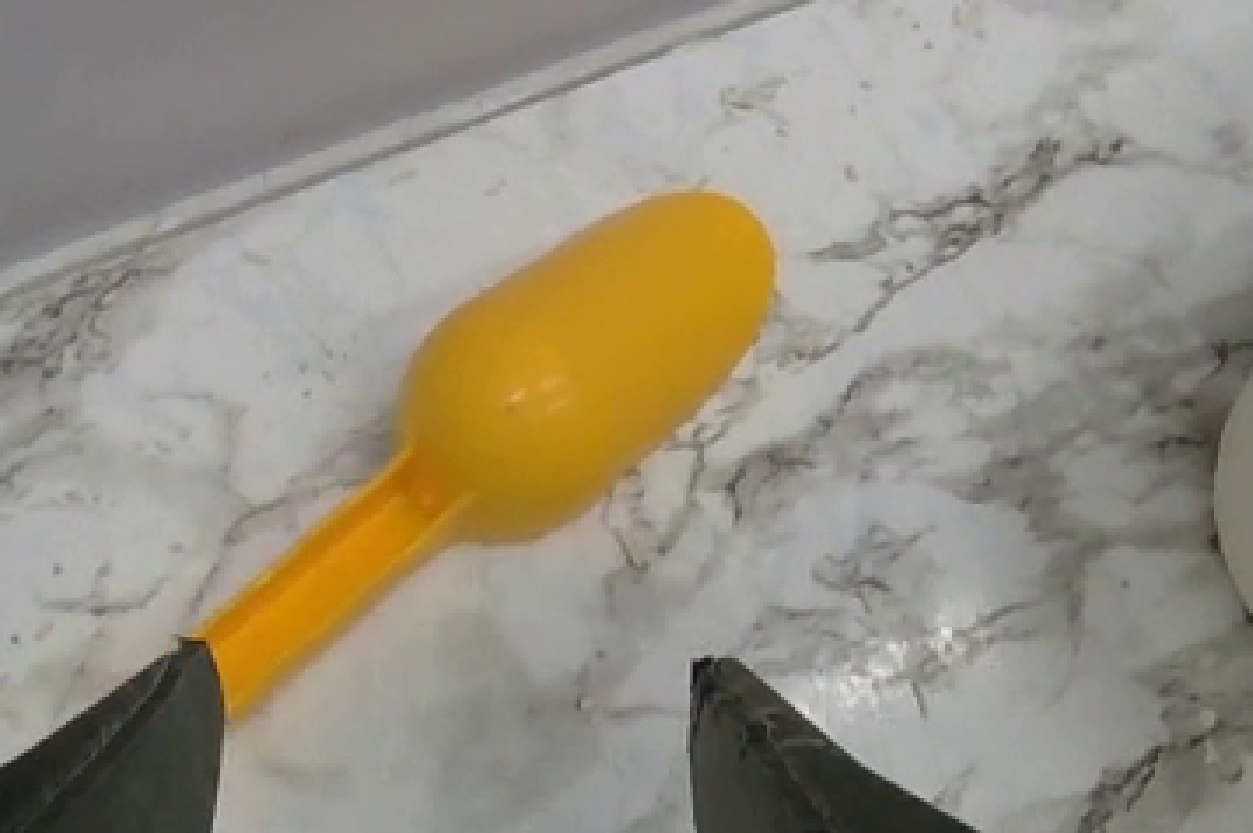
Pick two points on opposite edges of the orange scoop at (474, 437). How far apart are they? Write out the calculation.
Physical size: about 15.3 cm
Endpoints: (288, 553), (770, 254)
Apparent size = sqrt((770 - 288)^2 + (553 - 254)^2) = 567 px
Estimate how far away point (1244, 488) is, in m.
0.34
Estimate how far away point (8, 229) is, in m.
0.36
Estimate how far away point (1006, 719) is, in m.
0.36
